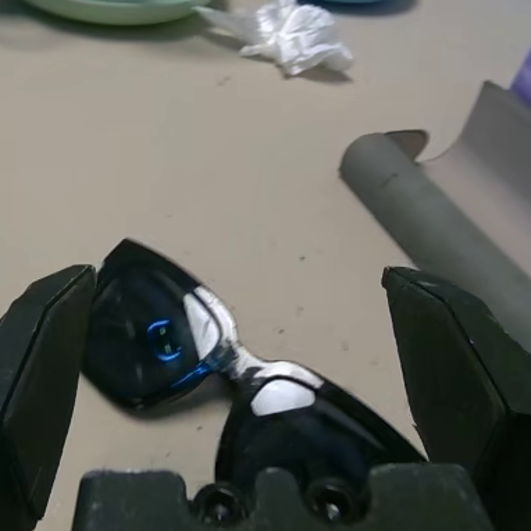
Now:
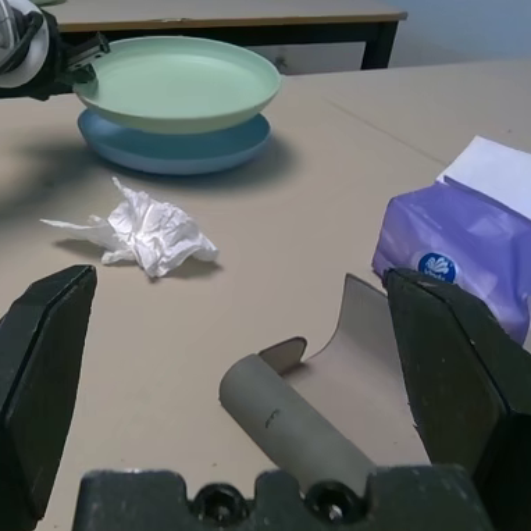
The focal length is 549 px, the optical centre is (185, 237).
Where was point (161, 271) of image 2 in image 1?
[296, 70]
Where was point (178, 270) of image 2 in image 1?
[313, 71]
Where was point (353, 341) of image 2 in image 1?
[472, 149]
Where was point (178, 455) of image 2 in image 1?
[299, 196]
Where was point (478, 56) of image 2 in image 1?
out of view
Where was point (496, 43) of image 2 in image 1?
out of view
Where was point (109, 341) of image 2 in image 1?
[244, 109]
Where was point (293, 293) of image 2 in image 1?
[418, 112]
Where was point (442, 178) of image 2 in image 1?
out of view
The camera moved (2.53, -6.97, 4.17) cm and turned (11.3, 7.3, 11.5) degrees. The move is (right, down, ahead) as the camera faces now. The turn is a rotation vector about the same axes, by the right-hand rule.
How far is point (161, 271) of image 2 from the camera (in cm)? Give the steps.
In image 1: (296, 70)
Lens distortion: small
Without the rotation = (296, 70) rotated by (-11.3, -7.3, -11.5) degrees = (199, 173)
Disparity in y = 173 - 271 = -98 px
Pixels from centre = 173 - 237 = -64 px
Depth = (focal length × move down - pixels from centre × move ahead) / disparity = (549 × (-6.97) - (-64) × 4.17) / (-98) = (-3826.53 - (-266.88)) / (-98) = -3559.65 / (-98) = 36.3 cm
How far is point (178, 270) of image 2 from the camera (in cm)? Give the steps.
In image 1: (313, 71)
Lens distortion: small
Without the rotation = (313, 71) rotated by (-11.3, -7.3, -11.5) degrees = (215, 171)
Disparity in y = 171 - 270 = -99 px
Pixels from centre = 171 - 237 = -66 px
Depth = (focal length × move down - pixels from centre × move ahead) / disparity = (549 × (-6.97) - (-66) × 4.17) / (-99) = (-3826.53 - (-275.22)) / (-99) = -3551.31 / (-99) = 35.9 cm
